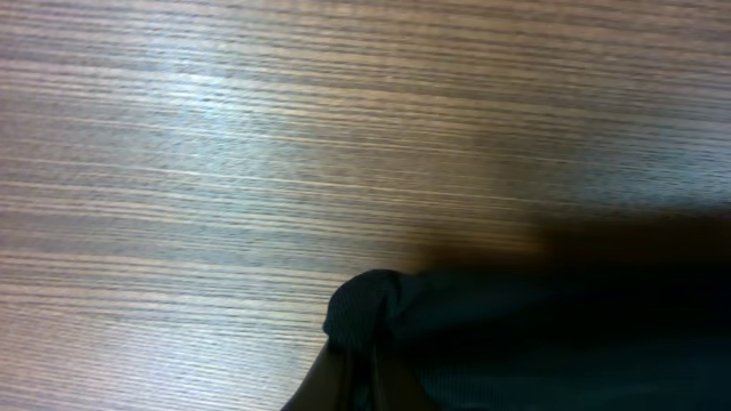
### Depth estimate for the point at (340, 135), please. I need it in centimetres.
13.3 centimetres

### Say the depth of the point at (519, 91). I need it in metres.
0.128 metres

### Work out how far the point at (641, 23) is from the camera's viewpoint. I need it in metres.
0.122 metres

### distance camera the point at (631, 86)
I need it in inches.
5.0 inches

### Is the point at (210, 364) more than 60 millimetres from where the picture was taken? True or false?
true

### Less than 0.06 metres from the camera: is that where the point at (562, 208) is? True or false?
false

